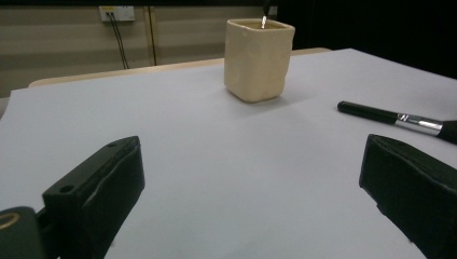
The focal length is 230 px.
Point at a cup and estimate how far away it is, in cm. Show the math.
Position in the image: (258, 45)
Edges: (252, 101), (260, 27)
Span in the image = √((260 - 252)² + (101 - 27)²) = 74 px
True span ≈ 10.4 cm
Depth = focal length · true span / span in the image = 230 · 10.4 / 74 = 32.3 cm
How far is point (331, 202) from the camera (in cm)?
21.0
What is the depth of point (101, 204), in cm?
6.5
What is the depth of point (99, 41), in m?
1.269
